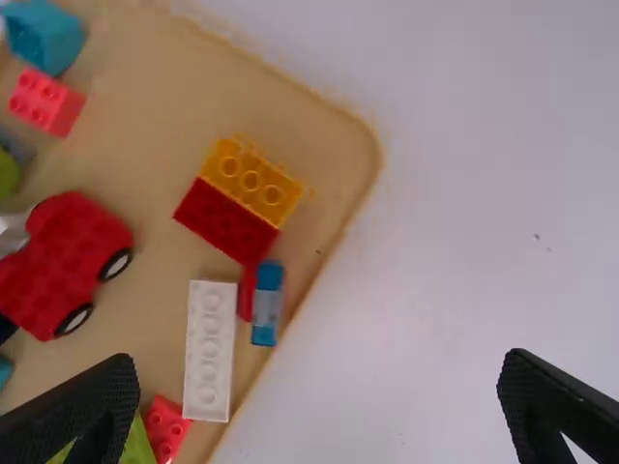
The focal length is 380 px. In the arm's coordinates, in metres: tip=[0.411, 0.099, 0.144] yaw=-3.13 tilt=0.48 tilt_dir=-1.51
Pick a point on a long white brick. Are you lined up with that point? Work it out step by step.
Long white brick: at (210, 350)
Where the gripper would land: (326, 290)
Offset right in the image ≈ -0.078 m
Offset up in the image ≈ -0.038 m
Image right, in the arm's axes = (cos(yaw), sin(yaw)) = (cos(-3.13), sin(-3.13)) = (-1.000, -0.012)
Image up, in the arm's axes = (-sin(yaw), cos(yaw)) = (0.012, -1.000)
Move = offset right × image right + offset up × image up = -0.078 × (-1.000, -0.012) + (-0.038) × (0.012, -1.000) = (0.078, 0.039) m
Goal = tip + move = (0.411, 0.099) + (0.078, 0.039) = (0.489, 0.138) m
Length of the move = √(0.078² + 0.039²) = 0.087 m
Lined up (within 0.02 m)? 0.087 ≥ 0.02, so no
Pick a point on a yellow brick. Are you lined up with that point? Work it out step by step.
Yellow brick: at (253, 181)
Where the gripper would land: (326, 290)
Offset right in the image ≈ -0.046 m
Offset up in the image ≈ 0.075 m
Image right, in the arm's axes = (cos(yaw), sin(yaw)) = (cos(-3.13), sin(-3.13)) = (-1.000, -0.012)
Image up, in the arm's axes = (-sin(yaw), cos(yaw)) = (0.012, -1.000)
Move = offset right × image right + offset up × image up = -0.046 × (-1.000, -0.012) + 0.075 × (0.012, -1.000) = (0.047, -0.074) m
Goal = tip + move = (0.411, 0.099) + (0.047, -0.074) = (0.458, 0.025) m
Length of the move = √(0.047² + (-0.074)²) = 0.088 m
Lined up (within 0.02 m)? 0.088 ≥ 0.02, so no
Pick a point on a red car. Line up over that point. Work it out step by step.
Red car: at (69, 261)
Where the gripper would land: (326, 290)
Offset right in the image ≈ -0.169 m
Offset up in the image ≈ 0.023 m
Image right, in the arm's axes = (cos(yaw), sin(yaw)) = (cos(-3.13), sin(-3.13)) = (-1.000, -0.012)
Image up, in the arm's axes = (-sin(yaw), cos(yaw)) = (0.012, -1.000)
Move = offset right × image right + offset up × image up = -0.169 × (-1.000, -0.012) + 0.023 × (0.012, -1.000) = (0.169, -0.021) m
Goal = tip + move = (0.411, 0.099) + (0.169, -0.021) = (0.580, 0.078) m
Length of the move = √(0.169² + (-0.021)²) = 0.170 m
Lined up before the move (within 0.02 m)? 0.170 ≥ 0.02, so no
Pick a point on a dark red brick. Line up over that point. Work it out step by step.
Dark red brick: at (226, 220)
Where the gripper would land: (326, 290)
Offset right in the image ≈ -0.063 m
Offset up in the image ≈ 0.049 m
Image right, in the arm's axes = (cos(yaw), sin(yaw)) = (cos(-3.13), sin(-3.13)) = (-1.000, -0.012)
Image up, in the arm's axes = (-sin(yaw), cos(yaw)) = (0.012, -1.000)
Move = offset right × image right + offset up × image up = -0.063 × (-1.000, -0.012) + 0.049 × (0.012, -1.000) = (0.064, -0.048) m
Goal = tip + move = (0.411, 0.099) + (0.064, -0.048) = (0.475, 0.051) m
Length of the move = √(0.064² + (-0.048)²) = 0.080 m
Lined up before the move (within 0.02 m)? 0.080 ≥ 0.02, so no
